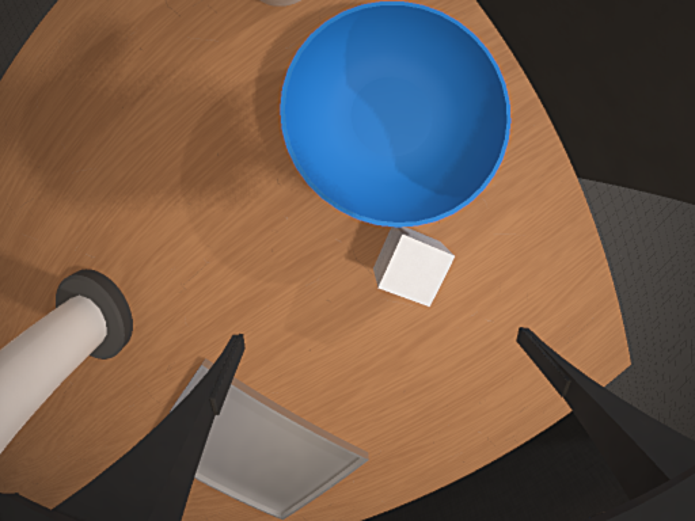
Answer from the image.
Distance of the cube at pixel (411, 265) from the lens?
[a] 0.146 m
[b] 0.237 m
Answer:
b
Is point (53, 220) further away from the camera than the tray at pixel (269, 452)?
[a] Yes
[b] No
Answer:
b
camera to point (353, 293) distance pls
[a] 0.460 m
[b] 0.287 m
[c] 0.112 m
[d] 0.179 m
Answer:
b
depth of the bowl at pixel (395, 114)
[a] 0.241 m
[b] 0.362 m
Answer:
a
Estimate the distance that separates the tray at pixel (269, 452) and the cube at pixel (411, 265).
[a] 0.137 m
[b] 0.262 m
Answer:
b
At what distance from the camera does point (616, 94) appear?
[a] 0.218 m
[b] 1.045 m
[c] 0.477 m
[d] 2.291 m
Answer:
c
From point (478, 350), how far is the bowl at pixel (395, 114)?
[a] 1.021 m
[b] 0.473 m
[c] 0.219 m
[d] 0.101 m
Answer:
c
